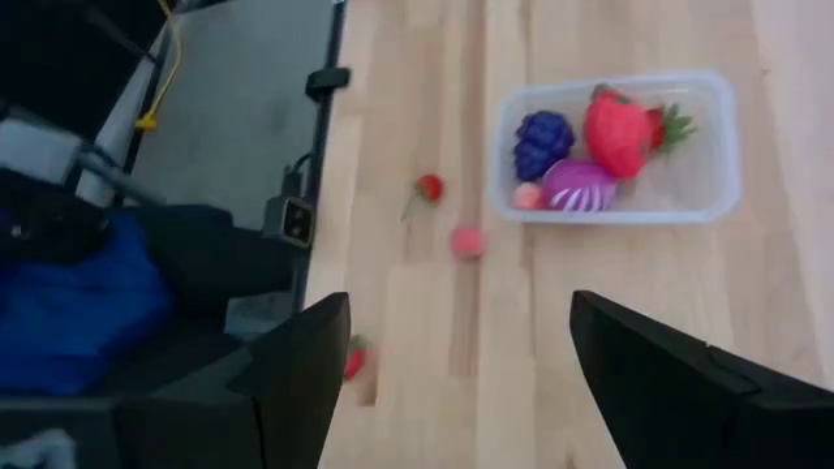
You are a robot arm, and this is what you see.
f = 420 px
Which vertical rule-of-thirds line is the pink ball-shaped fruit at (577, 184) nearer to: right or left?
Right

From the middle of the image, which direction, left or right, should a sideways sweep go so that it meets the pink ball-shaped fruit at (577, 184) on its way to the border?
Right

